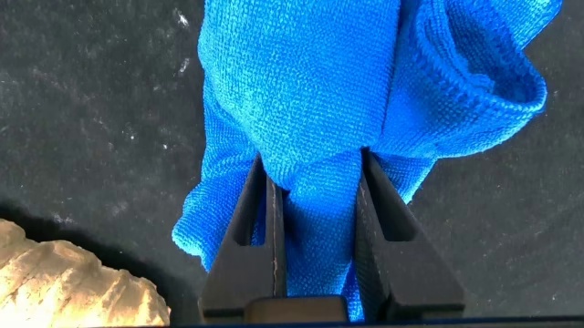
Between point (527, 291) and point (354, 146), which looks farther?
point (527, 291)

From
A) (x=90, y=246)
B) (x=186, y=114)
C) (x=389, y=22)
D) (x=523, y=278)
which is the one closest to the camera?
(x=389, y=22)

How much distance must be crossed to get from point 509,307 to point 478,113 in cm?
16.2

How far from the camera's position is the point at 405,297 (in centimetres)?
6.2

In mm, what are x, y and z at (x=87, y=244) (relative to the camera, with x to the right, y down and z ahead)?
(-89, 37, 131)

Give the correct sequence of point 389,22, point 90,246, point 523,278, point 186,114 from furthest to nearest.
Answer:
point 523,278 → point 90,246 → point 186,114 → point 389,22

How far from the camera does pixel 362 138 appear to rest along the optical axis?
0.276 ft

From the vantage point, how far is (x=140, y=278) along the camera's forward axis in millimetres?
143

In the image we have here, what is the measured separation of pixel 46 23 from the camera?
9.3 centimetres

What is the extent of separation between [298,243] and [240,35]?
62 millimetres

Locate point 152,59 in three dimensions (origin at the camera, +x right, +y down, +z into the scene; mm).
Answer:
(-46, -35, 100)

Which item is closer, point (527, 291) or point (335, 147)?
point (335, 147)

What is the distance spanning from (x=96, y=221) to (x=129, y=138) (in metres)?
0.043

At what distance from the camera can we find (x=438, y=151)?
87mm

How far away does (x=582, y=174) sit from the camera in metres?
0.137

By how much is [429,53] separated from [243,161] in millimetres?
66

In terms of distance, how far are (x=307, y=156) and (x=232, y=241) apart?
0.100 ft

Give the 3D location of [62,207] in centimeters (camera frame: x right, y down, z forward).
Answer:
(-9.3, 1.8, 12.1)

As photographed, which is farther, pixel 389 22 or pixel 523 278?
pixel 523 278

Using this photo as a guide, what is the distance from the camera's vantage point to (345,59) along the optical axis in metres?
0.077

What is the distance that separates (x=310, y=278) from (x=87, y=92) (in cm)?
9.9

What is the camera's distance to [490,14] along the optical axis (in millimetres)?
85

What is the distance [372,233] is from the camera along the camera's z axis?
77mm
